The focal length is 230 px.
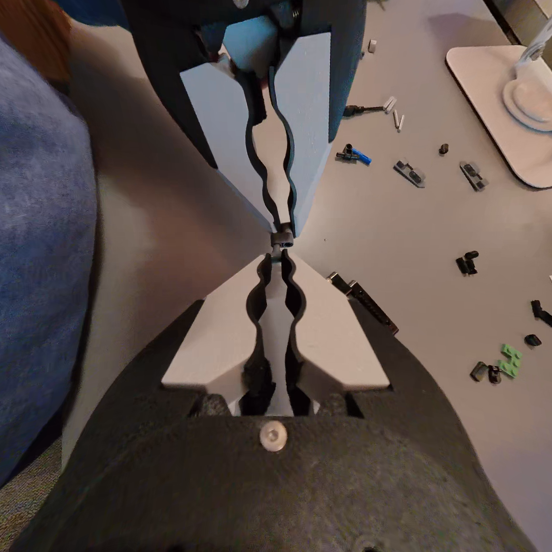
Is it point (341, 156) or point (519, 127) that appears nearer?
point (341, 156)

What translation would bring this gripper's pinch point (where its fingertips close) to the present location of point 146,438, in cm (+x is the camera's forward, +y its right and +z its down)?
(-10.4, -2.8, 4.9)

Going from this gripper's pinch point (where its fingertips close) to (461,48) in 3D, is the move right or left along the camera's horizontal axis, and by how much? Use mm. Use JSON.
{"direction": "right", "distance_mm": 255}

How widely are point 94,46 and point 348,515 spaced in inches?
15.47

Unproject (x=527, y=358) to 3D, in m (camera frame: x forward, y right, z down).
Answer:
(0.206, 0.224, 0.074)

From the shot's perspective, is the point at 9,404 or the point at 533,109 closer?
the point at 9,404

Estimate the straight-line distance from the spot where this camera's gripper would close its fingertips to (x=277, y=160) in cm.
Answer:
12.7

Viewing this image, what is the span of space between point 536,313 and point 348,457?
0.287 meters

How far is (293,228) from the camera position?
0.518 feet

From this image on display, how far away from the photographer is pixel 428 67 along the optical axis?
1.001 feet

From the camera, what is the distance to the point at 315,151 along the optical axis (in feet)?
0.400

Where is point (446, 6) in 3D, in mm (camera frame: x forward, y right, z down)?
(352, 259, -409)

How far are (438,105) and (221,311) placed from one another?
1.221ft

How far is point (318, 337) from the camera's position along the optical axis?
77 mm

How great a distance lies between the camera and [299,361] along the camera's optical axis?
7.0cm

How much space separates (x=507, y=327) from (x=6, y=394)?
0.353 meters

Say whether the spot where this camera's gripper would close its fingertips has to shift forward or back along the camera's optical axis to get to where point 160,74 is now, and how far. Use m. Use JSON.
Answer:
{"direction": "back", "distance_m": 0.053}

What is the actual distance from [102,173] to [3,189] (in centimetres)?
11.1

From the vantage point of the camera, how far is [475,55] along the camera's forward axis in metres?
0.319

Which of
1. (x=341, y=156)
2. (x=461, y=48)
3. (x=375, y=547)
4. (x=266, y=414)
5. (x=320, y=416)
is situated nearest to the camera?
(x=375, y=547)

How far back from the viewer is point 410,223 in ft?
0.758

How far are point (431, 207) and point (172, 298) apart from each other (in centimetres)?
26.4

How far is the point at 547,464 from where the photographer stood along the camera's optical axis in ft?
0.599

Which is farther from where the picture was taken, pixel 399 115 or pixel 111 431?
pixel 399 115

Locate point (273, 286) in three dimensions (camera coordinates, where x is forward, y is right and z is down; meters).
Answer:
(0.194, -0.002, 0.009)

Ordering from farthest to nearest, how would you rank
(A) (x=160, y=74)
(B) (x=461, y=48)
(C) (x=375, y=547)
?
(B) (x=461, y=48) → (A) (x=160, y=74) → (C) (x=375, y=547)

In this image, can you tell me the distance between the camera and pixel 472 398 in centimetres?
18.9
